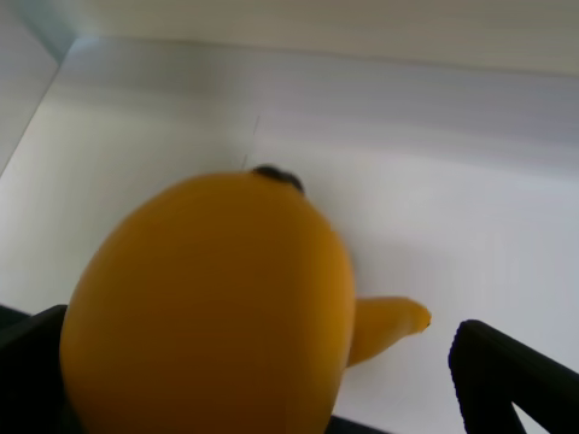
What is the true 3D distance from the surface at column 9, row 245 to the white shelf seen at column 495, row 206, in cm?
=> 26.7
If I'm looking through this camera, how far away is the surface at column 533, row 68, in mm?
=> 226
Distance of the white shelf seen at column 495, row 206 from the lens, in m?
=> 0.201
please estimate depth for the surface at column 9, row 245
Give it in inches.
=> 8.5
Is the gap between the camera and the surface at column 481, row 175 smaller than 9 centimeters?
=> No.
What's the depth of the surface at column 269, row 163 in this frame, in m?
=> 0.220
